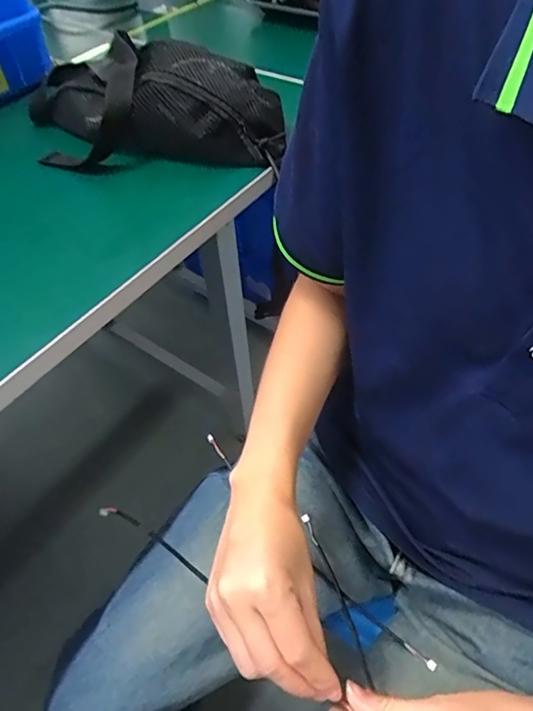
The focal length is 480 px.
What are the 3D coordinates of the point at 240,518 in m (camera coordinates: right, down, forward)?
(-0.017, 0.104, 0.309)

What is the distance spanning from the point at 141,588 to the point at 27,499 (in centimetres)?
64.6

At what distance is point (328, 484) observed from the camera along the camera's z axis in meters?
0.467

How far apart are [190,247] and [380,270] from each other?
18.6 centimetres

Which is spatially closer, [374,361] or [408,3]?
[408,3]

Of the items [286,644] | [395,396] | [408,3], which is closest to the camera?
[408,3]

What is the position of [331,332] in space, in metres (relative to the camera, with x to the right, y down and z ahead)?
(0.052, -0.019, 0.387)

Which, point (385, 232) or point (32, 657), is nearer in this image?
point (385, 232)

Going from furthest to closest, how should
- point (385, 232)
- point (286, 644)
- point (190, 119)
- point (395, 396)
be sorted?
point (190, 119) → point (395, 396) → point (385, 232) → point (286, 644)

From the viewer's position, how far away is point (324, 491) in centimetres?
46.5

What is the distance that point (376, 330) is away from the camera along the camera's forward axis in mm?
326

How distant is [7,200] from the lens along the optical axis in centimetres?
52.4

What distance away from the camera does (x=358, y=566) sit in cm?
45.1

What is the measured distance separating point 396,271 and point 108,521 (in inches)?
37.19

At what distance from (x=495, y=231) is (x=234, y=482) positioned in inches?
8.77

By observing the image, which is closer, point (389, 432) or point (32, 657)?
point (389, 432)

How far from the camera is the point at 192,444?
1.113 m

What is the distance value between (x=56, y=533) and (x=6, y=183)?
2.449 ft

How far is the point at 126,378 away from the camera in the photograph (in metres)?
1.045

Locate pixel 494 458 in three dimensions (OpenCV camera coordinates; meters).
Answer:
(0.147, 0.067, 0.313)

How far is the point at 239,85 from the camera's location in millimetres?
468

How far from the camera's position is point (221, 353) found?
44.05 inches

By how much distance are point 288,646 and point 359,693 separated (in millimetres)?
58
